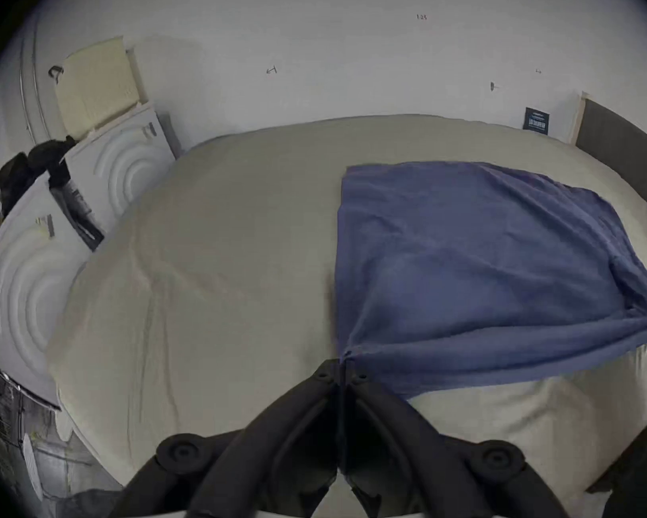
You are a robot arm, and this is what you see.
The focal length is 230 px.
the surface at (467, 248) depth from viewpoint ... 237 mm
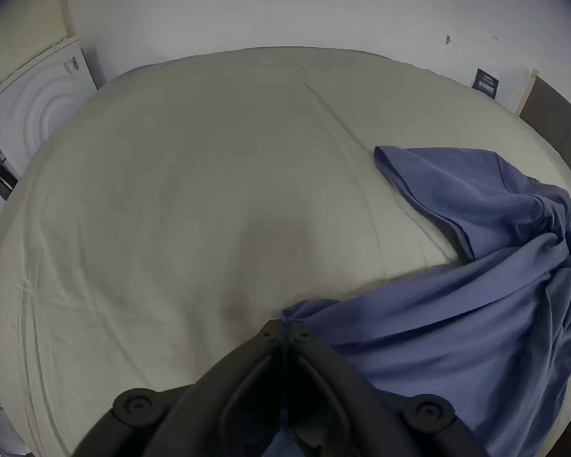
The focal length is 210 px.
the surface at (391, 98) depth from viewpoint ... 285 mm
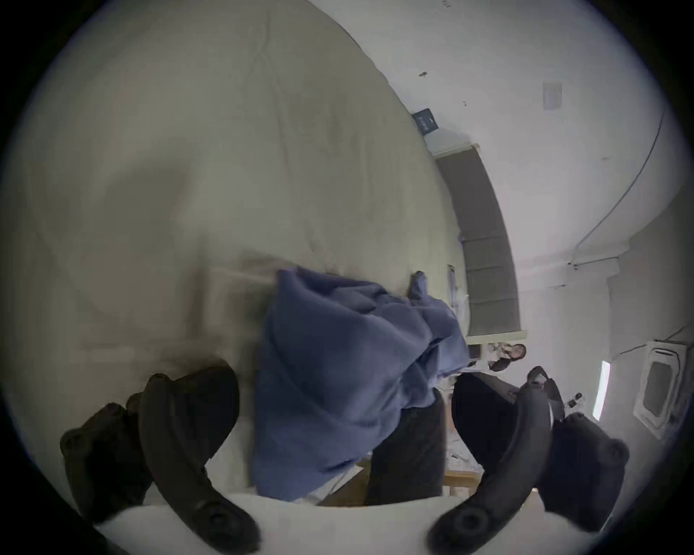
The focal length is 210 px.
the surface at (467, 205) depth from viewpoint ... 971 mm
